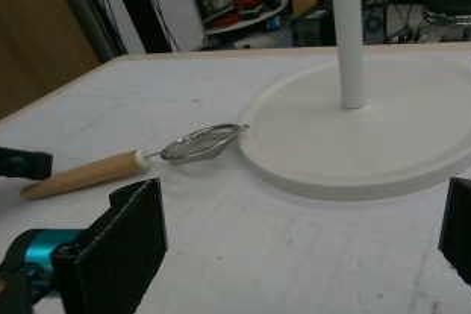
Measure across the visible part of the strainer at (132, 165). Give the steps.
Real size ≈ 20.6 cm
Edge pixels: (24, 198), (239, 134)
Apparent size = sqrt((239 - 24)^2 + (198 - 134)^2) = 224 px
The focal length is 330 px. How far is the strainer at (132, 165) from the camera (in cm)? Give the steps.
Depth = focal length * real size / apparent size = 330 * 20.6 / 224 = 30.3 cm
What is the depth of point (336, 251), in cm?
18.4
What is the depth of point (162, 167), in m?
0.295
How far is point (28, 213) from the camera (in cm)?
29.0
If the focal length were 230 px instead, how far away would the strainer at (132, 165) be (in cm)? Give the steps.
Depth = focal length * real size / apparent size = 230 * 20.6 / 224 = 21.2 cm
